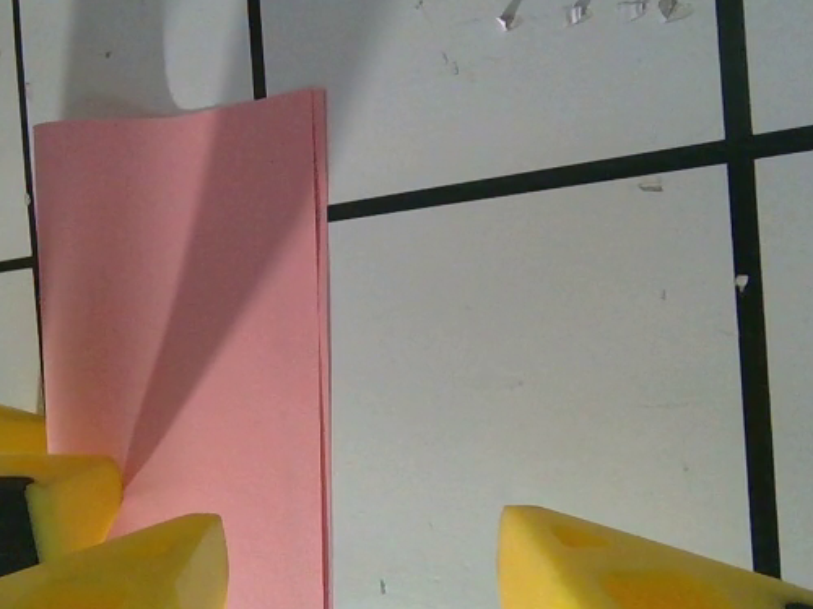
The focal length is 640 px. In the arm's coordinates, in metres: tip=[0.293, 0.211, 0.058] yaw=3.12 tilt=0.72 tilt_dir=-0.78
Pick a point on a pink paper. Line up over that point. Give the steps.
Pink paper: pixel (184, 224)
Spot straight below the gripper: (481, 473)
Offset right in the image ≈ -0.082 m
Offset up in the image ≈ 0.059 m
Image right, in the arm's axes = (cos(yaw), sin(yaw)) = (cos(3.12), sin(3.12)) = (-1.000, 0.022)
Image up, in the arm's axes = (-sin(yaw), cos(yaw)) = (-0.022, -1.000)
Move = offset right · image right + offset up · image up = -0.082 · (-1.000, 0.022) + 0.059 · (-0.022, -1.000) = (0.081, -0.061) m
Goal = tip + move = (0.293, 0.211) + (0.081, -0.061) = (0.374, 0.150) m
Distance to move = √(0.081² + (-0.061)²) = 0.101 m
Lined up to begin with (within 0.02 m)? 0.101 ≥ 0.02, so no
